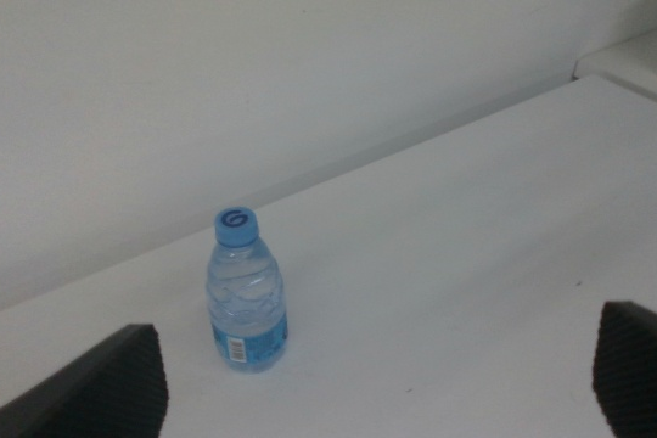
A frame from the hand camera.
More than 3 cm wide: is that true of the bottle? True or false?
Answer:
true
